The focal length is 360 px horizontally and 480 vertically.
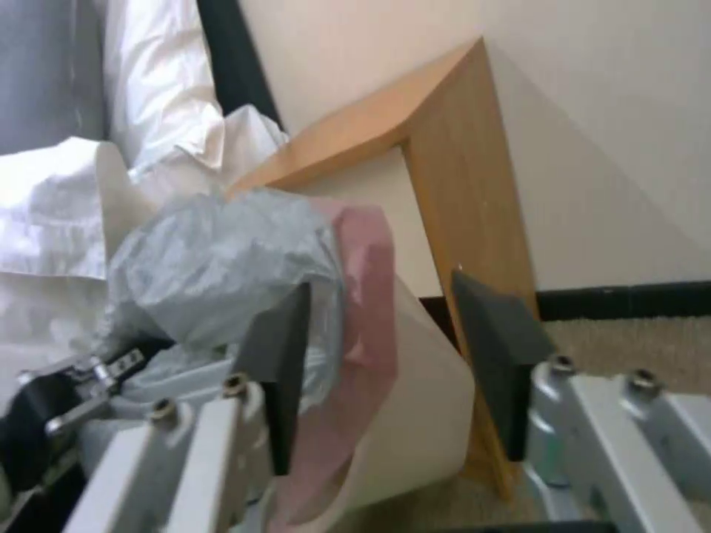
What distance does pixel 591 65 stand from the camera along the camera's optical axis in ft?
1.739

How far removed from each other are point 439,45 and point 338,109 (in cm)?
24.4

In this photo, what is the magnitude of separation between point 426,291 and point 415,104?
0.540ft

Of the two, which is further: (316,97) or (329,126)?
(316,97)

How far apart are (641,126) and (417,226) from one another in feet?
1.296

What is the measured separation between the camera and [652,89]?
1.664 feet

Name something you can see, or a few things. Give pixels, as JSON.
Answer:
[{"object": "trash can", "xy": [414, 414]}]

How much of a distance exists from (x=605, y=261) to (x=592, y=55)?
0.270m

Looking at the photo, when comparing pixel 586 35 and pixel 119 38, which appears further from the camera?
pixel 119 38

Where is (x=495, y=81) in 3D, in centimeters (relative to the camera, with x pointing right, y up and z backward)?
(23.6, 23.7, -60.4)

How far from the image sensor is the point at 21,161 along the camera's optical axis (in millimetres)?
390

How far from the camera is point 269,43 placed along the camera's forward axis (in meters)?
0.799

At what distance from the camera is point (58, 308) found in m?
0.457

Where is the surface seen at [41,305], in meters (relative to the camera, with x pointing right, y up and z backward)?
(-0.393, -0.034, -0.447)

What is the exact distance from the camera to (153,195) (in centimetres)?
61.7

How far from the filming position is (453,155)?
17.83 inches

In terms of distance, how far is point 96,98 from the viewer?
26.86 inches

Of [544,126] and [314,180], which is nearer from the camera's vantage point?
[314,180]
